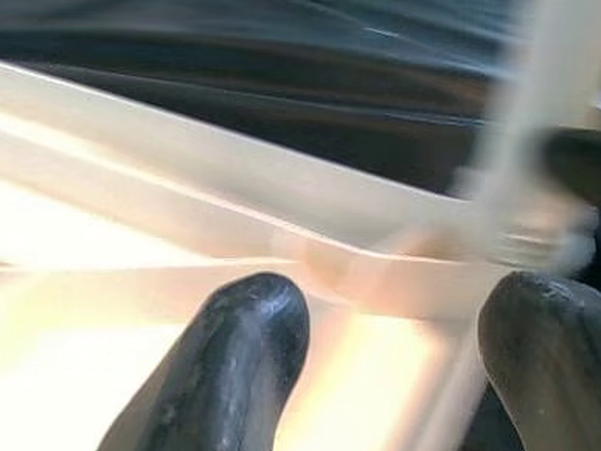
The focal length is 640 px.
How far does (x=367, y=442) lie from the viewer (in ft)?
0.640

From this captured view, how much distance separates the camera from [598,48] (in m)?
0.197

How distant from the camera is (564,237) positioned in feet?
0.783

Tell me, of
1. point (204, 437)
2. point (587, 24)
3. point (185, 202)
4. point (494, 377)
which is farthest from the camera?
point (185, 202)

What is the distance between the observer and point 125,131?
31.7cm

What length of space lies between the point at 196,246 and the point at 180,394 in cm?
20.5

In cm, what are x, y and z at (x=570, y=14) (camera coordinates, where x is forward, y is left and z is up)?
(19.5, -8.6, 6.7)

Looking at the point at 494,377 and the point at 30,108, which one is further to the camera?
the point at 30,108

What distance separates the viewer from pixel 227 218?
0.262 m

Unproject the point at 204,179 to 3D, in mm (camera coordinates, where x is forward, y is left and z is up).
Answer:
(302, 45, 21)

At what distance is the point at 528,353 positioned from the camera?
0.273ft

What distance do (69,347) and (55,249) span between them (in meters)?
0.064

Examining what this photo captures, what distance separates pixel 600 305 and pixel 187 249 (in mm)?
210

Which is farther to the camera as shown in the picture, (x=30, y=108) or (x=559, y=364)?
(x=30, y=108)

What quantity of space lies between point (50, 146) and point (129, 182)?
0.045 metres

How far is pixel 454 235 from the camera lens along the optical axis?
9.99 inches

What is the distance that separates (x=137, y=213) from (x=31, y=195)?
5.5cm

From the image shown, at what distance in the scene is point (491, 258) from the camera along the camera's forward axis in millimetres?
242

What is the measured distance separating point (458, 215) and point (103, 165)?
0.520 ft

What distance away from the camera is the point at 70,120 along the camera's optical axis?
1.078 ft

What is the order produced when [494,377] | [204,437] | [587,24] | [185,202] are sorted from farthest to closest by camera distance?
[185,202] > [587,24] > [494,377] > [204,437]

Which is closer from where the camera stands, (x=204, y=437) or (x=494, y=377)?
(x=204, y=437)

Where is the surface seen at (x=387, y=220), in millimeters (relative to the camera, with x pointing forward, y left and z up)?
(270, -38, 2)
